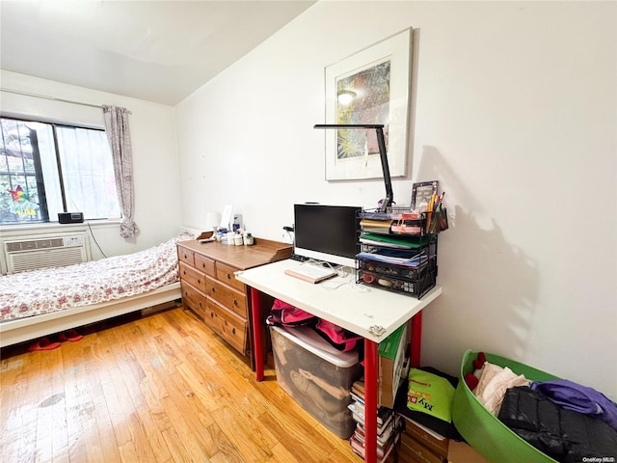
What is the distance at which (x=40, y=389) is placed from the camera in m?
1.58

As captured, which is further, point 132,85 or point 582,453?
point 132,85

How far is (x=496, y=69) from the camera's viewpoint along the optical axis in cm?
104

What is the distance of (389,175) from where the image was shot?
1.35 meters

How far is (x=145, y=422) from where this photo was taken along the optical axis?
134 cm

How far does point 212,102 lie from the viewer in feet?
9.18

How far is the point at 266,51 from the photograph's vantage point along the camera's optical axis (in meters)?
2.06

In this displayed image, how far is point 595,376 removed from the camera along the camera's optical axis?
0.93 m

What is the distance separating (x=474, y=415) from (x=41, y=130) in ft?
15.0

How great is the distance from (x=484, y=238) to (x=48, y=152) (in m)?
4.42

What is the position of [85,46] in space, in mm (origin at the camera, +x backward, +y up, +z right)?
(-2088, 1574, -1902)

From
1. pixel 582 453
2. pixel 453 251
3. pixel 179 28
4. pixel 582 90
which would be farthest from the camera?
pixel 179 28

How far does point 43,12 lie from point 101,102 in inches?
62.9

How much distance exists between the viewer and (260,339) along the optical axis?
157 centimetres

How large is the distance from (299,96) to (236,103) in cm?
93

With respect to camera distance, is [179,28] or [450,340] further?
[179,28]

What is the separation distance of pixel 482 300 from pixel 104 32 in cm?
312

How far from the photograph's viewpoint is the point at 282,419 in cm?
133

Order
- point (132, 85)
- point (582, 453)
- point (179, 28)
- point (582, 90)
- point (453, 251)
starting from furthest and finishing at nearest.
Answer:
point (132, 85) → point (179, 28) → point (453, 251) → point (582, 90) → point (582, 453)

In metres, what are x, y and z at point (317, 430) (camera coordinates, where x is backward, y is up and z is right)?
(-1.27, -1.03, 0.05)

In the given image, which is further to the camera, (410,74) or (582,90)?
(410,74)

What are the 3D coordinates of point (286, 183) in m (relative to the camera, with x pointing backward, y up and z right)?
(-2.04, 0.40, -0.18)

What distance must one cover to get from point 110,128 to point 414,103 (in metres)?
3.60
